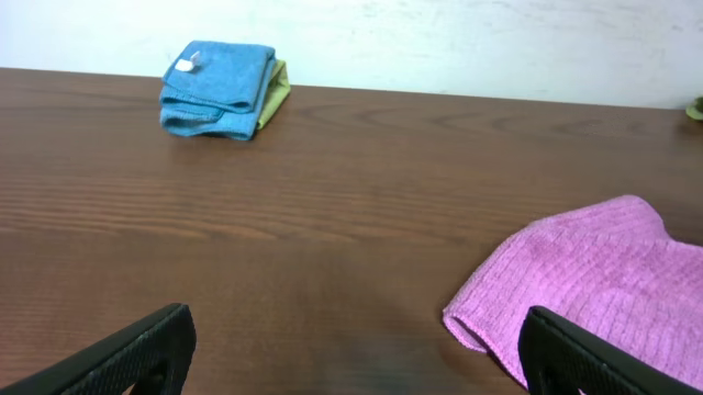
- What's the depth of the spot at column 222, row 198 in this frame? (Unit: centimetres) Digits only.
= 36.6
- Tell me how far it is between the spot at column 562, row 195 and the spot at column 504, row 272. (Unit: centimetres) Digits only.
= 16.7
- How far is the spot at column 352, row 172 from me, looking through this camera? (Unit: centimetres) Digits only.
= 41.7
